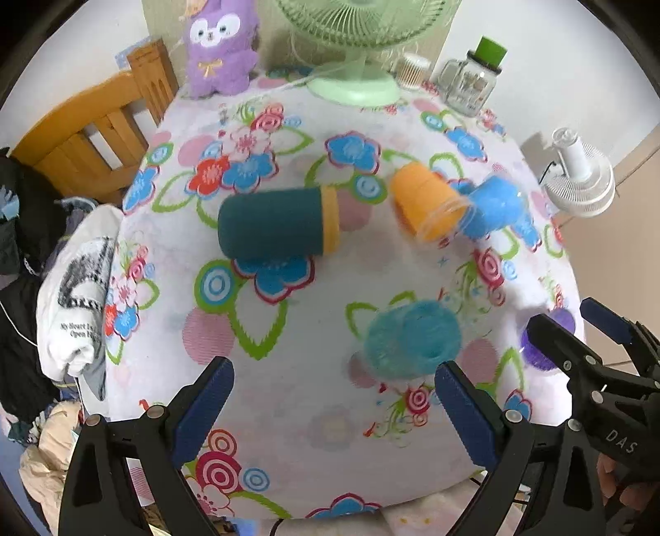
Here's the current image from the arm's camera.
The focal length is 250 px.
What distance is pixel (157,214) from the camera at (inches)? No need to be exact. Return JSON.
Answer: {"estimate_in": 10}
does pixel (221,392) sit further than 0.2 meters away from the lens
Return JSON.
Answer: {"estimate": false}
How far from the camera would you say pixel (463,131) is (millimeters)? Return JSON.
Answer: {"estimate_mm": 359}
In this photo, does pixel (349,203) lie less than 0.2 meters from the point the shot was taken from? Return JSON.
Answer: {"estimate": false}
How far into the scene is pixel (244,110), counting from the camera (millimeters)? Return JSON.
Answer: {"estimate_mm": 318}
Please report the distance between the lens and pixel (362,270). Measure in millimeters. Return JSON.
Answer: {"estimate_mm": 260}
